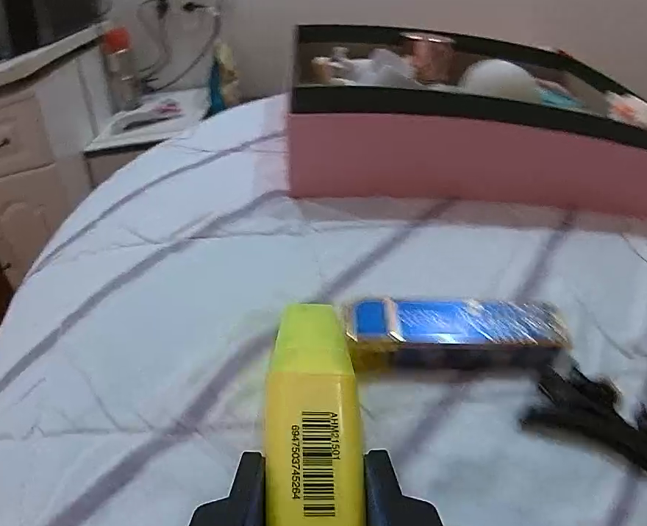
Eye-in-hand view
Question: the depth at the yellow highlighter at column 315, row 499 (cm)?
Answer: 9.2 cm, roughly.

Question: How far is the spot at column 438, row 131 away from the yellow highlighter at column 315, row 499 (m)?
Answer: Just about 0.180 m.

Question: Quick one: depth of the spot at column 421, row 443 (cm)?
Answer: It's 12.2 cm away.

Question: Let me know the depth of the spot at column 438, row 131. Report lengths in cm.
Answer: Roughly 21.4 cm from the viewpoint.

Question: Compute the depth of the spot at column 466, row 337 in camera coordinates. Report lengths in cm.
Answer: Roughly 14.0 cm.

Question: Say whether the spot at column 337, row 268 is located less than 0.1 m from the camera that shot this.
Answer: No

